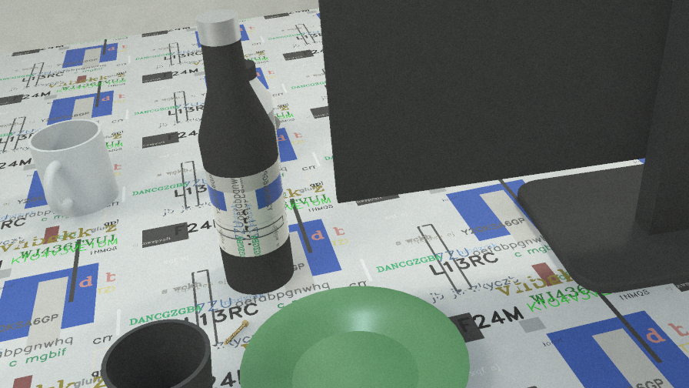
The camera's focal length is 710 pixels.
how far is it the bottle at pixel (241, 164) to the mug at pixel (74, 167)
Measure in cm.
25.2 cm.

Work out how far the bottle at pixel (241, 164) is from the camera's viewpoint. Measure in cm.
53.2 cm.

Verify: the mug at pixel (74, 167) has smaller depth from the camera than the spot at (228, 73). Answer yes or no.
No.

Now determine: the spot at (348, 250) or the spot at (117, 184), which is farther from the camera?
The spot at (117, 184).

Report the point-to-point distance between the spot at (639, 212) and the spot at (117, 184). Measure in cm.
52.3 cm.

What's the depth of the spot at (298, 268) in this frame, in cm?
62.5 cm.

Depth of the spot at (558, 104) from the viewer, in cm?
56.1 cm.

